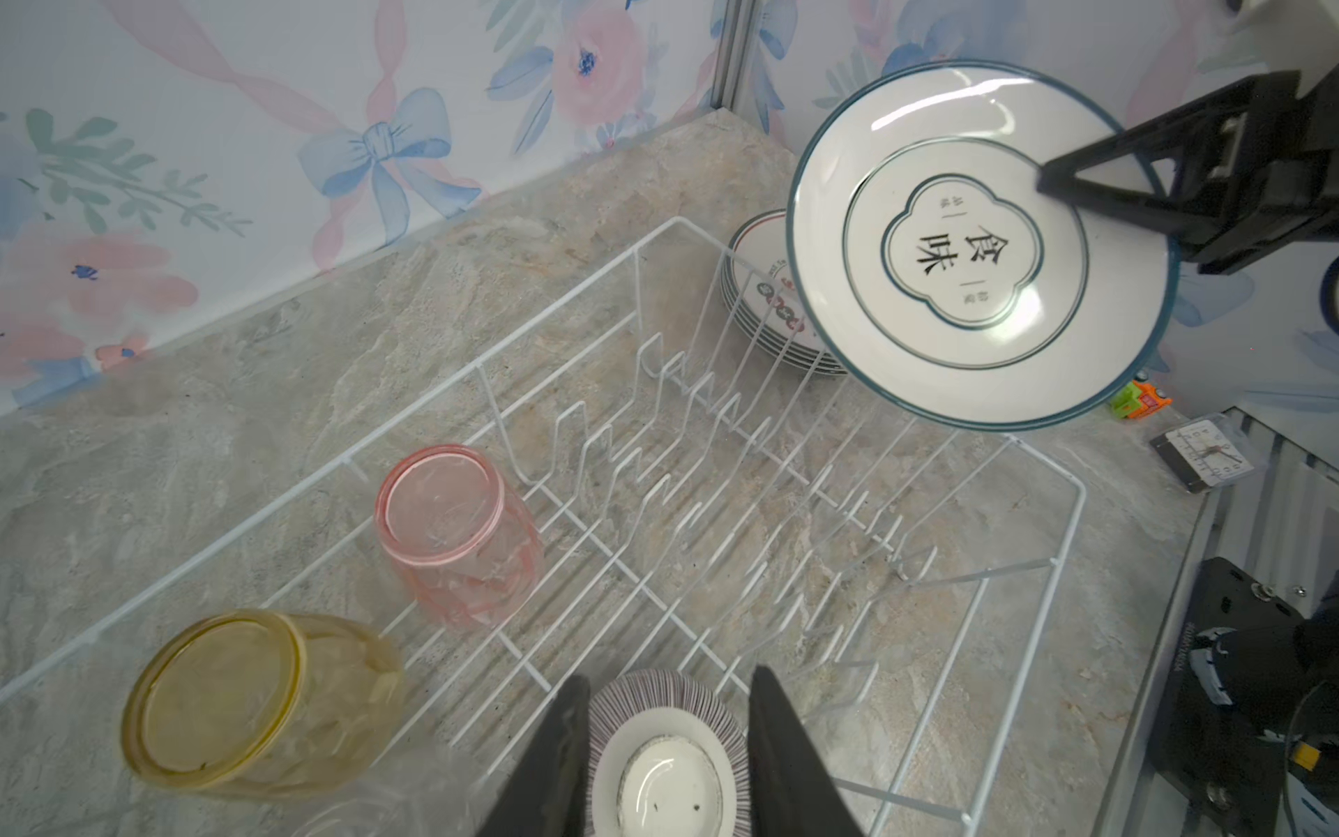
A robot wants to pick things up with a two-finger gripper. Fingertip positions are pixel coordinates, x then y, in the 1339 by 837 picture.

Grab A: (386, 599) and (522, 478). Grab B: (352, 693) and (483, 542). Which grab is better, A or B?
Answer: A

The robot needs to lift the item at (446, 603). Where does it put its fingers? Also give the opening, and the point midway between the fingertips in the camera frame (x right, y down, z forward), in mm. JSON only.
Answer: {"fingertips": [[391, 601], [508, 470]], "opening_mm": 86, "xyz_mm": [-114, 53, 262]}

